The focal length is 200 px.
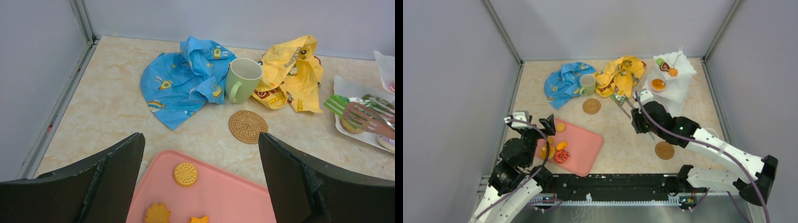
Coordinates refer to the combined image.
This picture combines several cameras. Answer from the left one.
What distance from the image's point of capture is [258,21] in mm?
676

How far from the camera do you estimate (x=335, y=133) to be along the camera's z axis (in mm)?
527

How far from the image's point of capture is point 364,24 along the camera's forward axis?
0.693m

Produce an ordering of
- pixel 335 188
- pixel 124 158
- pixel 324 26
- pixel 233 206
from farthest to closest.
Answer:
pixel 324 26 > pixel 233 206 > pixel 124 158 > pixel 335 188

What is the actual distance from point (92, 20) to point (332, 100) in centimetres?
72.0

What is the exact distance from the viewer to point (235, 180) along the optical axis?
1.351 ft

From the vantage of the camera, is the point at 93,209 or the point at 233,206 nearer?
the point at 93,209

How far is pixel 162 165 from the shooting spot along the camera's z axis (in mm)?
413

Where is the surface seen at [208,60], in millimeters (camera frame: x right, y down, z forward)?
(26, -164, 647)

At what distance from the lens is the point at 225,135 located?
1.581 feet

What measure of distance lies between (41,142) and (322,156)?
666 mm

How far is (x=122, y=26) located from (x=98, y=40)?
93mm

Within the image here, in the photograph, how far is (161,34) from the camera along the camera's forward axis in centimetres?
69.9

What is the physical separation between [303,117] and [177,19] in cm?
49.5

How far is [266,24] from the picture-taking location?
681 millimetres

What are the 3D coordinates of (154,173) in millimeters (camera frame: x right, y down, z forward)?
(-92, 124, 401)

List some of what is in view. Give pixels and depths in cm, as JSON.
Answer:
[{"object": "pink tray", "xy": [219, 195], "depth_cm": 39.0}]

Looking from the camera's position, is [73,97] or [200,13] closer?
[73,97]
